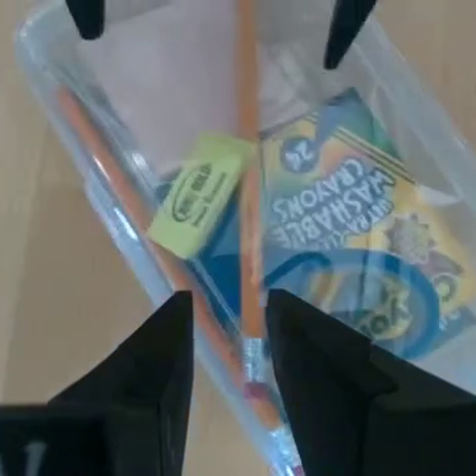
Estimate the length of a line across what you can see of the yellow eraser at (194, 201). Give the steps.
Real size ≈ 5.4 cm
Edge pixels: (169, 250), (229, 138)
Apparent size = √((229 − 169)² + (250 − 138)²) = 127 px
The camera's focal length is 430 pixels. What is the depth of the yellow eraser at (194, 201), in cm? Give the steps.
Depth = focal length × real size ÷ apparent size = 430 × 5.4 ÷ 127 = 18.3 cm
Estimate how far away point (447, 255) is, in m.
0.197
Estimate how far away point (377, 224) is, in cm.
19.3
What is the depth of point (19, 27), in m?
0.211
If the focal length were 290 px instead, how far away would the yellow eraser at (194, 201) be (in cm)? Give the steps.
Depth = focal length × real size ÷ apparent size = 290 × 5.4 ÷ 127 = 12.3 cm
